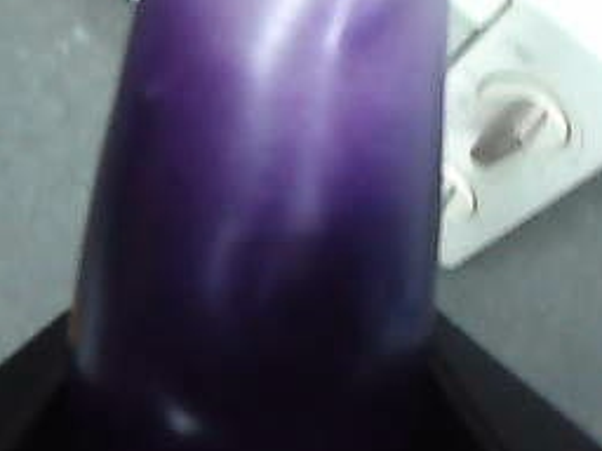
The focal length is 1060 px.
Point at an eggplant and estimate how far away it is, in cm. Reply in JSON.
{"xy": [255, 292], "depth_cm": 8.1}
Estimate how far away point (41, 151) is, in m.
0.495
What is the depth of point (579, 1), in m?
0.350
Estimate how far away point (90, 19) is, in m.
0.532
